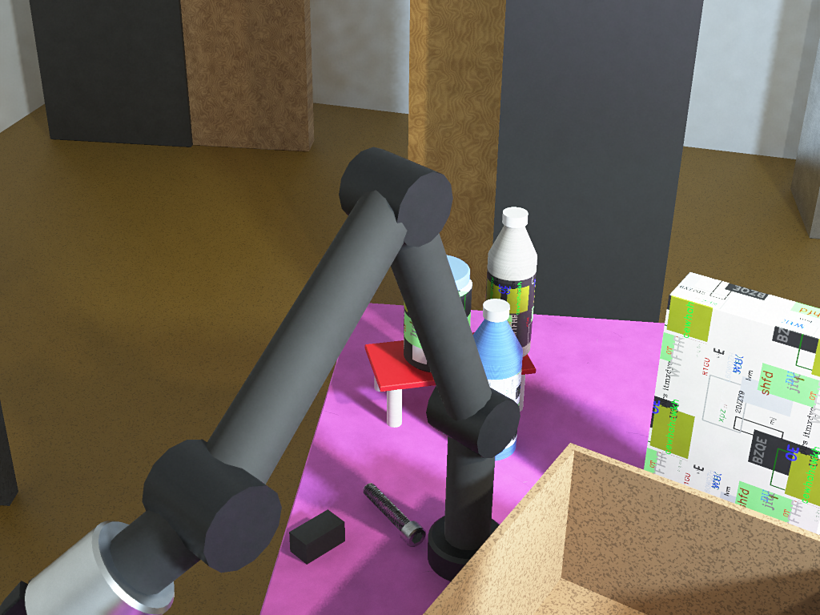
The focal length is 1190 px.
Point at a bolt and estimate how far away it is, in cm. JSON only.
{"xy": [395, 516], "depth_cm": 129.5}
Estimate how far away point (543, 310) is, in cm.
233.1
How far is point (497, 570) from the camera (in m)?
1.062
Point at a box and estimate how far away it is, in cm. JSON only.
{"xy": [740, 399], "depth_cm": 114.5}
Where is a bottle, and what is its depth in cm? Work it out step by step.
Position in the image: (514, 273)
Endpoints: (487, 279), (535, 282)
Apparent size = √((535 - 487)² + (282 - 279)²) = 48 px
Physical size ≈ 5.8 cm
Depth = focal length × physical size / apparent size = 1190 × 5.8 / 48 = 143.8 cm
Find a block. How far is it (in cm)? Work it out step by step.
Position in the image: (317, 536)
Endpoints: (291, 552), (343, 520)
Apparent size = √((343 - 291)² + (552 - 520)²) = 61 px
Physical size ≈ 6.3 cm
Depth = focal length × physical size / apparent size = 1190 × 6.3 / 61 = 122.9 cm
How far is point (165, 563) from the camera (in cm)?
77.2
